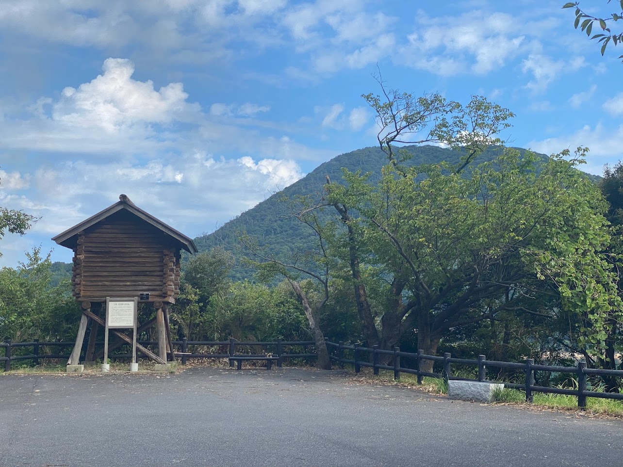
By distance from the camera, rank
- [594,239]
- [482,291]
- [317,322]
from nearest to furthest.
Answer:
1. [594,239]
2. [482,291]
3. [317,322]

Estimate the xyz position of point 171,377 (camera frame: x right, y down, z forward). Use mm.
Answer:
(-4386, 4485, 18922)

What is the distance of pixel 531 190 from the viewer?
55.6 ft

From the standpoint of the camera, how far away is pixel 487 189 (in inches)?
744

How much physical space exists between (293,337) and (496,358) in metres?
8.76

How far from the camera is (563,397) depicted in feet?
44.4

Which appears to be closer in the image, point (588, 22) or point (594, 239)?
point (588, 22)

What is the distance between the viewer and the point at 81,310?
822 inches

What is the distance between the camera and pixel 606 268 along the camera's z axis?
58.9 ft

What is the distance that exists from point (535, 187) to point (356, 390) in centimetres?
767

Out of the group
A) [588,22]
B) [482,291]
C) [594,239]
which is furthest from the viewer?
[482,291]

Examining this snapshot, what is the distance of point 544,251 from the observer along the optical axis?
16641mm

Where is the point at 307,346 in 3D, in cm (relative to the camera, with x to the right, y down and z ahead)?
(-17, 461, 2480)

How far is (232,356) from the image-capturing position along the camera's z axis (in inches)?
893

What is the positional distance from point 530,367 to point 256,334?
15.1 meters

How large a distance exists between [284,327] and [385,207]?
8.83 m

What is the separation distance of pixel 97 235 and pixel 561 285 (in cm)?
1492

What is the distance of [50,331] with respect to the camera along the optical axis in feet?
78.3

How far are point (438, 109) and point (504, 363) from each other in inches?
496

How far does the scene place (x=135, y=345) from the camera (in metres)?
20.3

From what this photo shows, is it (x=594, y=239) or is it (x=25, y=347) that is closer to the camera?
(x=594, y=239)

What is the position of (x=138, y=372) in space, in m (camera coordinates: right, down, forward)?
(-5.68, 4.55, 19.86)
